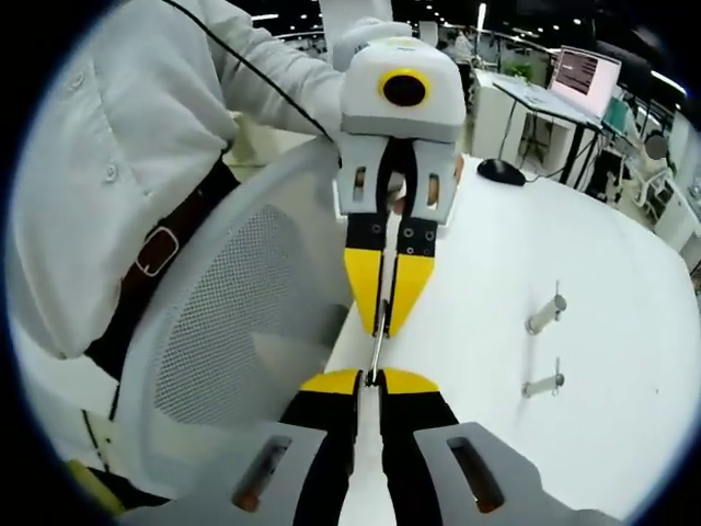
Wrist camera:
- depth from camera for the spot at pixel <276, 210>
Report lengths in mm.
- 229 millimetres
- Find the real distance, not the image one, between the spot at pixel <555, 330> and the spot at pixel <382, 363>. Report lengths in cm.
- 22.7 centimetres
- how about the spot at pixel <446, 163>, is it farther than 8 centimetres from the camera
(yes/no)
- Yes
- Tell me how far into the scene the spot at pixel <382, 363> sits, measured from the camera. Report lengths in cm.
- 22.8 centimetres
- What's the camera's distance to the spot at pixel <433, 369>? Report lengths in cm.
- 21.6 centimetres
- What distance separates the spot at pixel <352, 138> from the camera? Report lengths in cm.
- 13.9 centimetres
